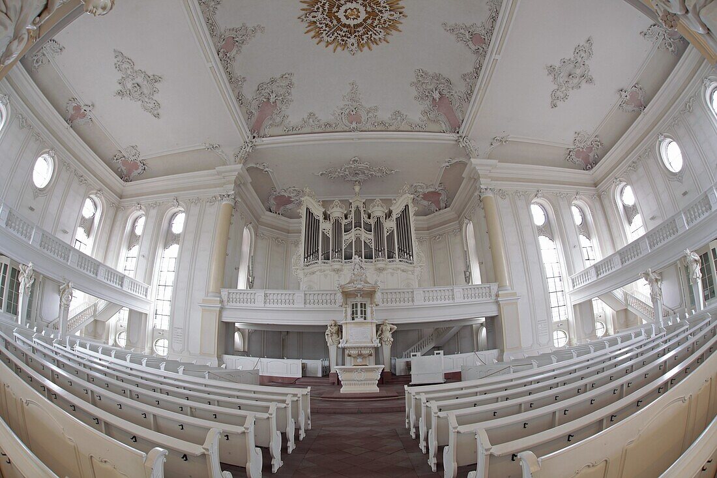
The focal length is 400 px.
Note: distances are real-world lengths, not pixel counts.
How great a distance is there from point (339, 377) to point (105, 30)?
12.7 m

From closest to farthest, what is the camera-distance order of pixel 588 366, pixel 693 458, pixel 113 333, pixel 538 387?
pixel 693 458 → pixel 538 387 → pixel 588 366 → pixel 113 333

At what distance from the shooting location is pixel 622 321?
1545 cm

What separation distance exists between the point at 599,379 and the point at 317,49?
13.9 m

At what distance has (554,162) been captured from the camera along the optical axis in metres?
17.8

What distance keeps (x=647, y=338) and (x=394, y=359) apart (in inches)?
348

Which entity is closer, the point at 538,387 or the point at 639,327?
the point at 538,387

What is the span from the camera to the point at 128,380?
237 inches

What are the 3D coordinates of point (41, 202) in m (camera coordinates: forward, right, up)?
(13.62, -10.82, 1.25)

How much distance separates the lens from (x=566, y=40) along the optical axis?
13.0 m

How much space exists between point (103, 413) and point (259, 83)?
47.8 ft

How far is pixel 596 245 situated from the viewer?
56.2ft

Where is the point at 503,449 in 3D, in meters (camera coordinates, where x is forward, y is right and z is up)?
(2.66, 0.97, -1.40)

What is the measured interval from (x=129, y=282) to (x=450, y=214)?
15353 mm

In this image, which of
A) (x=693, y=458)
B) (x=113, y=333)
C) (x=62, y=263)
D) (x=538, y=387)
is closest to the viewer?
(x=693, y=458)

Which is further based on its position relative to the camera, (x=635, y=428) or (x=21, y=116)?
(x=21, y=116)

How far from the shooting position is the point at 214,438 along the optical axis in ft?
9.11

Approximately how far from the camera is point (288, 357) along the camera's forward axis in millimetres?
18953

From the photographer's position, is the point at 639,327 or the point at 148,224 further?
the point at 148,224

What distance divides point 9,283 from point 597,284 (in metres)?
19.1

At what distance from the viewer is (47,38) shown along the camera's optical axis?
10375mm

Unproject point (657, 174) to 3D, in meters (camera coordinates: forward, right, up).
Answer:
(14.21, 10.64, 2.30)

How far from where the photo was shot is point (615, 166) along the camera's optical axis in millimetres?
16547
